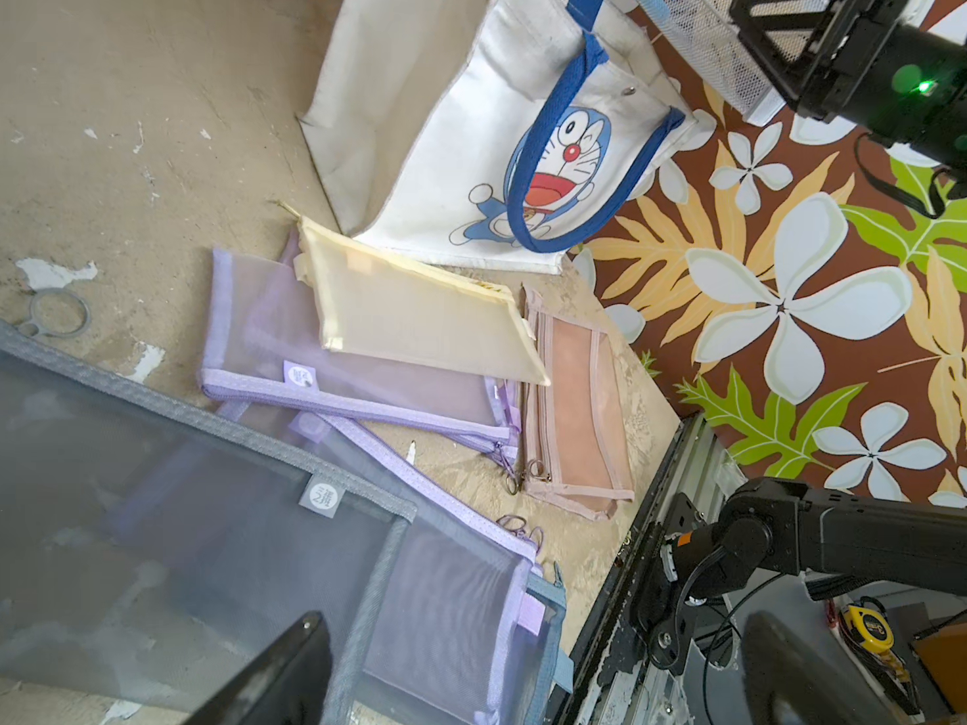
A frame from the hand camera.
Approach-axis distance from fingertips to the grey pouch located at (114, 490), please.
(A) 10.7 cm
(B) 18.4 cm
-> (A) 10.7 cm
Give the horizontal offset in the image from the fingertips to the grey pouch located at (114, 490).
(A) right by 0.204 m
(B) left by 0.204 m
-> (B) left by 0.204 m
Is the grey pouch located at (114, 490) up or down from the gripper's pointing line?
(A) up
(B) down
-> (B) down
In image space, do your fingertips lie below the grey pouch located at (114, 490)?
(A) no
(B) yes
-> (B) yes
